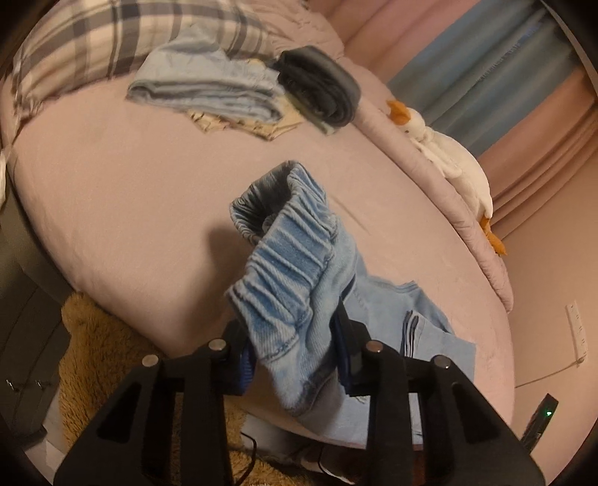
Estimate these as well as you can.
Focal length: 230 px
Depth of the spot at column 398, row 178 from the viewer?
56.6 centimetres

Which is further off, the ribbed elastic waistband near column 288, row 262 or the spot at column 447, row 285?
The spot at column 447, row 285

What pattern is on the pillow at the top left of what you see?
A plaid check pattern

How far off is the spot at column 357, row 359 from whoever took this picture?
7.2 centimetres

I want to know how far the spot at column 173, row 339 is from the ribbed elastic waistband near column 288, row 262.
11.6 centimetres

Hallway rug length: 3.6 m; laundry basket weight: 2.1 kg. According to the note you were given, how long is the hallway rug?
3.6 m

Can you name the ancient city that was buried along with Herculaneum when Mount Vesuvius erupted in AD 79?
Pompeii

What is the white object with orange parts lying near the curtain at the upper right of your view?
It is a white plush toy that looks like a duck or goose.

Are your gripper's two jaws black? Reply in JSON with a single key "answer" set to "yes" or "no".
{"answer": "yes"}

